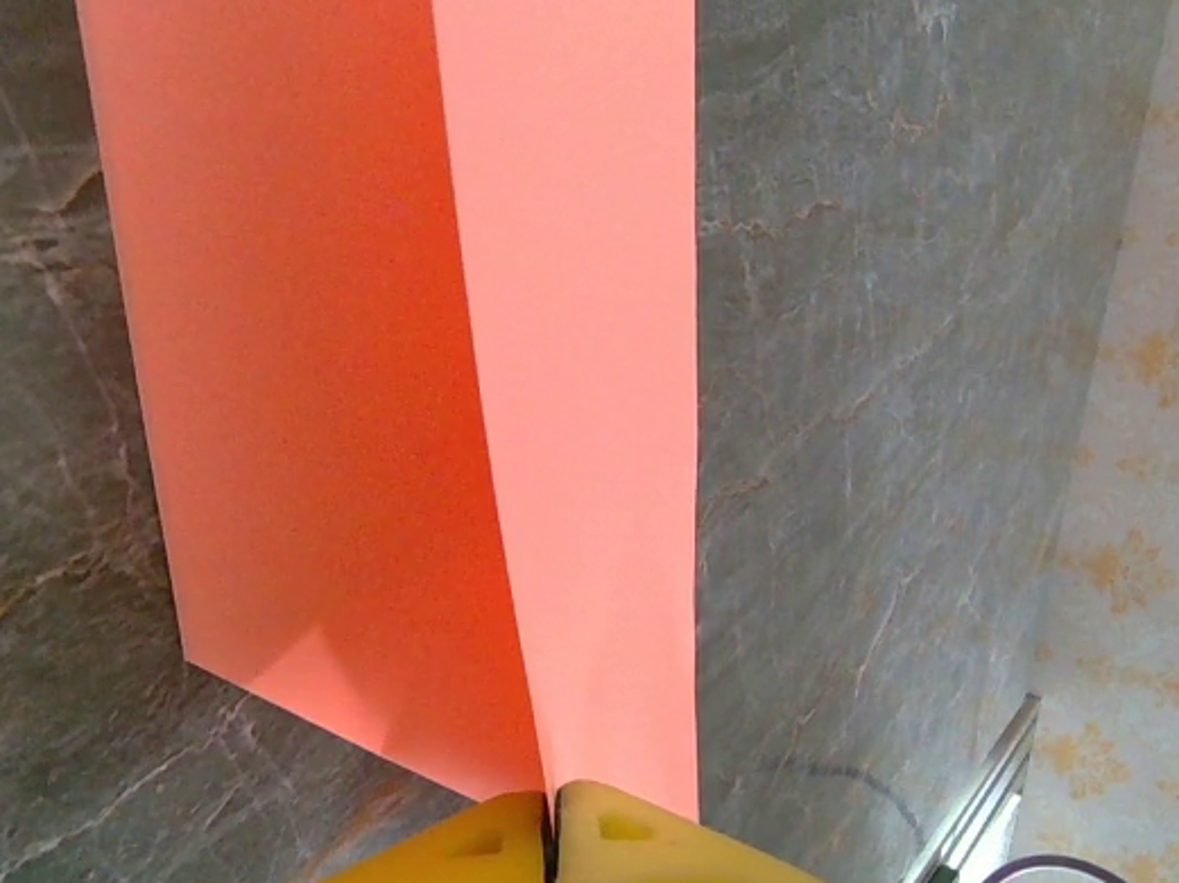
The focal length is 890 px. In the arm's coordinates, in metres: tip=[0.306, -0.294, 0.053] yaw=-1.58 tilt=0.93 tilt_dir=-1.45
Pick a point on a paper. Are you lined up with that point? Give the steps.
Paper: at (331, 295)
Spot straight below the gripper: (330, 707)
Error right in the image ≈ -0.010 m
Error up in the image ≈ 0.055 m
Image right, in the arm's axes = (cos(yaw), sin(yaw)) = (cos(-1.58), sin(-1.58)) = (-0.009, -1.000)
Image up, in the arm's axes = (-sin(yaw), cos(yaw)) = (1.000, -0.009)
Move = error right × image right + error up × image up = -0.010 × (-0.009, -1.000) + 0.055 × (1.000, -0.009) = (0.055, 0.010) m
Goal = tip + move = (0.306, -0.294) + (0.055, 0.010) = (0.361, -0.284) m
Length of the move = √(0.055² + 0.010²) = 0.056 m
Lined up (within 0.02 m)? 0.056 ≥ 0.02, so no
